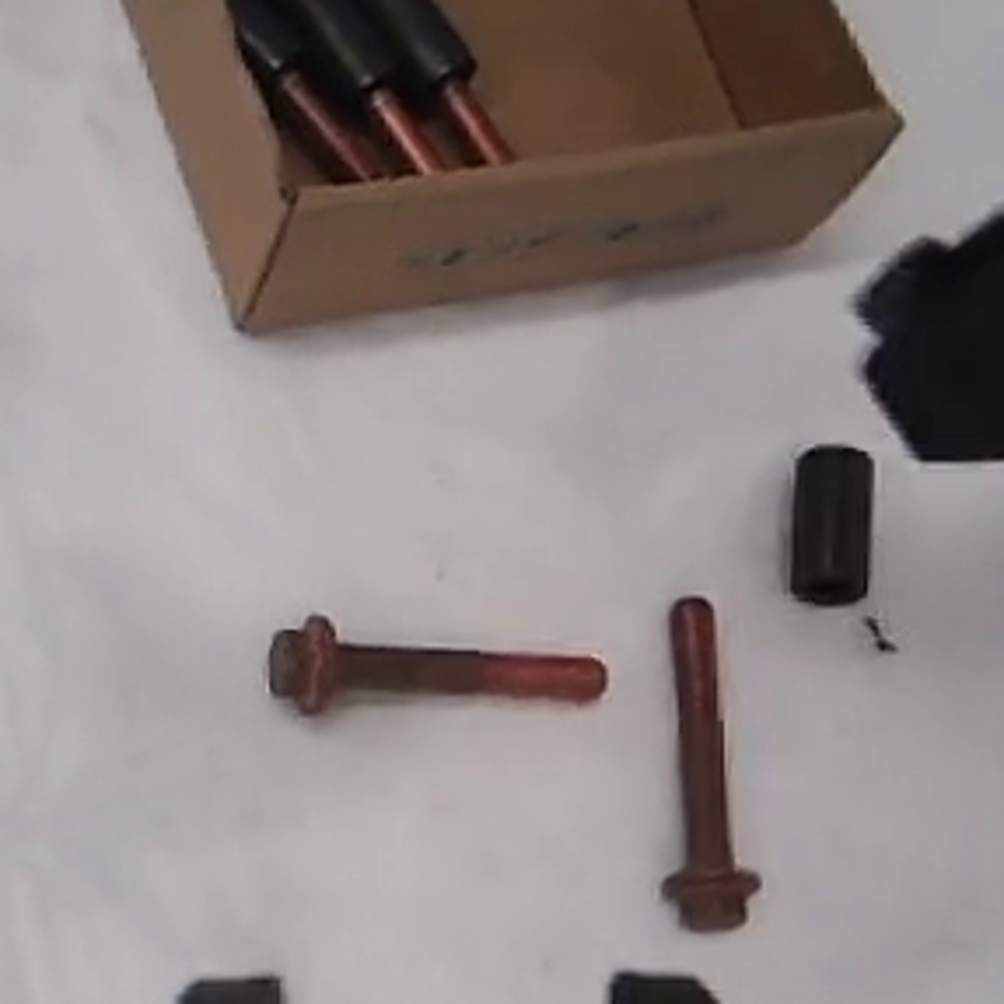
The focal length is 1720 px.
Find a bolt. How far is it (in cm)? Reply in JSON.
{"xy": [715, 893], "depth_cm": 35.6}
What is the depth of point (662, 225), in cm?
39.0
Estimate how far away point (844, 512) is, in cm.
39.1
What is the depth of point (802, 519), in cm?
39.4
